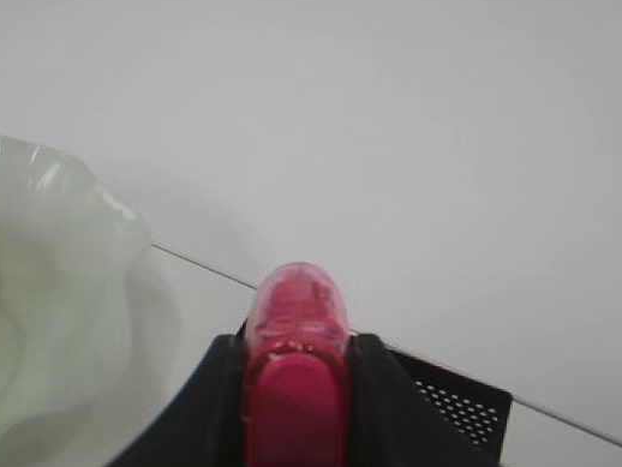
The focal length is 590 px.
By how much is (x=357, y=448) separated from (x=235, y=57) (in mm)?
446

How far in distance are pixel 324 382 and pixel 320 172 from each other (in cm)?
29.4

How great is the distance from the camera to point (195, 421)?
8.4 centimetres

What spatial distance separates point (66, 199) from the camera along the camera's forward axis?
30.1 cm

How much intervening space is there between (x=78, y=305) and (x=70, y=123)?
0.618ft

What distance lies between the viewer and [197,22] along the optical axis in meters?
0.547

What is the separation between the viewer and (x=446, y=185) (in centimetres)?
38.3

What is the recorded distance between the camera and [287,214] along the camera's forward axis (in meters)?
0.356

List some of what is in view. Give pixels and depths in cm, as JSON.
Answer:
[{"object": "red pencil sharpener", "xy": [295, 377], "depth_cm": 10.1}]

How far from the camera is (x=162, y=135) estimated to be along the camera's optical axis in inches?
16.22

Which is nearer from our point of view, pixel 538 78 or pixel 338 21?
pixel 538 78

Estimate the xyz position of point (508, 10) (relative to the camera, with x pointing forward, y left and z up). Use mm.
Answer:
(592, -196, 222)

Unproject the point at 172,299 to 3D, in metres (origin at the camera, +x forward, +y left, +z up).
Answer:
(0.304, 0.072, -0.034)

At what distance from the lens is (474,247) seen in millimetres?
341

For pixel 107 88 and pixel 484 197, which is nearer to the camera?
pixel 484 197

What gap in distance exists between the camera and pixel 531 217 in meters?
0.362

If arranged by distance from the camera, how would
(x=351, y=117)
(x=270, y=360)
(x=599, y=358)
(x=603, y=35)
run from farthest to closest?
(x=603, y=35)
(x=351, y=117)
(x=599, y=358)
(x=270, y=360)

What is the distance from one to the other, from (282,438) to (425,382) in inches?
2.36
